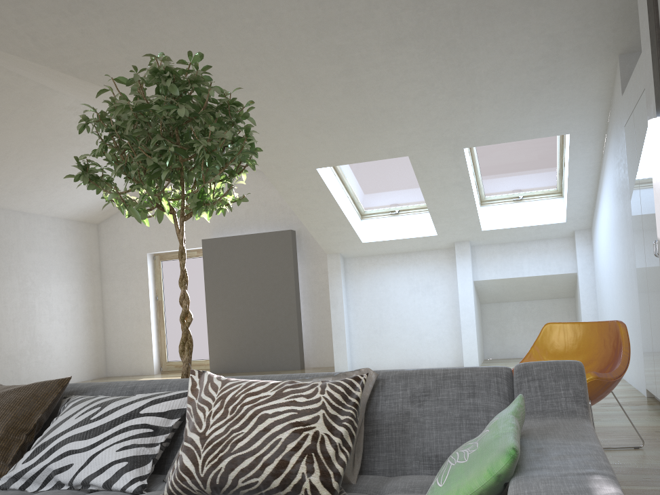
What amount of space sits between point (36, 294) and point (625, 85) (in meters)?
8.78

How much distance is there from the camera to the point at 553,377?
1690 millimetres

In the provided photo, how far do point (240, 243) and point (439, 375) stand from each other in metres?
8.38

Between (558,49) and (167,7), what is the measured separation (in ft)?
10.4

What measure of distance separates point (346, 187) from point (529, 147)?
7.52 ft

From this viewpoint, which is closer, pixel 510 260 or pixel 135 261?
pixel 510 260

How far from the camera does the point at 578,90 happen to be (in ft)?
17.7

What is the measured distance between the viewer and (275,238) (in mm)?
9804

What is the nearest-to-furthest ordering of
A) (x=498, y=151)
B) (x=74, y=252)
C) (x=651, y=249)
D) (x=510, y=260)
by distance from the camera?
(x=651, y=249)
(x=498, y=151)
(x=510, y=260)
(x=74, y=252)

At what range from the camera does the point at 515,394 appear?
5.61 feet

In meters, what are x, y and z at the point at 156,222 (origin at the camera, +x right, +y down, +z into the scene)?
(-3.05, -0.44, 10.92)

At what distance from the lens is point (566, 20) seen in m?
4.73

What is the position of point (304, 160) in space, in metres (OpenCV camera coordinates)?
(-0.27, -0.94, 6.68)

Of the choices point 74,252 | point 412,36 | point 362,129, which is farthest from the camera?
point 74,252

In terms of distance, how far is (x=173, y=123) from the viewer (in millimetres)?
2521

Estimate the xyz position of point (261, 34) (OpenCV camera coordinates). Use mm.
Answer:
(-553, -1733, 5125)

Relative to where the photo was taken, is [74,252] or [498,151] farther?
[74,252]

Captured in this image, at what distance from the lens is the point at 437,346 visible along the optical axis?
27.2 feet

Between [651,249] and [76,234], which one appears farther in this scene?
[76,234]

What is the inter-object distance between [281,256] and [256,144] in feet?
11.5

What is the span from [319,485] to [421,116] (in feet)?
16.1

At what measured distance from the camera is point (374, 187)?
25.6ft

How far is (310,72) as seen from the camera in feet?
17.9
